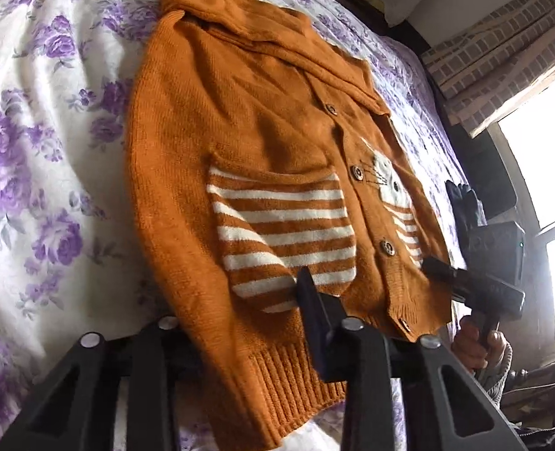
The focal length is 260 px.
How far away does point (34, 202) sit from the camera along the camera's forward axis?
0.219 feet

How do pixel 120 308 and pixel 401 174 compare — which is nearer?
pixel 120 308

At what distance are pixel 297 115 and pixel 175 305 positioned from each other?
0.144 metres

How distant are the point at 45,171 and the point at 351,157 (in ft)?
0.647

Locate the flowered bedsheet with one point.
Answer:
(8, 144)

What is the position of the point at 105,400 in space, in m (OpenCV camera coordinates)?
(-0.046, 0.050, 0.049)

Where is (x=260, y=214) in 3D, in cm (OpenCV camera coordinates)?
(-0.8, -0.5, 12.6)

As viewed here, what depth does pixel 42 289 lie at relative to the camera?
6.1 cm

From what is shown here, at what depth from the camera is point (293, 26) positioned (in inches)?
8.95

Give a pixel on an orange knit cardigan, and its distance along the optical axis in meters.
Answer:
(255, 135), 0.141 meters

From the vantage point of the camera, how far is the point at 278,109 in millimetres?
162

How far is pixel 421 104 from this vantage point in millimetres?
630

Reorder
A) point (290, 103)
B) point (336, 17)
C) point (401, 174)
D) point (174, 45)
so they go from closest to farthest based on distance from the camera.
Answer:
point (174, 45), point (290, 103), point (401, 174), point (336, 17)

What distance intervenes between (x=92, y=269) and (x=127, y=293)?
0.052 ft

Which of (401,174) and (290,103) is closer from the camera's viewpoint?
(290,103)

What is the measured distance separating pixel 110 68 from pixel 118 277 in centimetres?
11.2

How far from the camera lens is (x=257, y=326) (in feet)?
0.337

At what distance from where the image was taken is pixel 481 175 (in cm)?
78.5

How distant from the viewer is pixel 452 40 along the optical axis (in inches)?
24.67
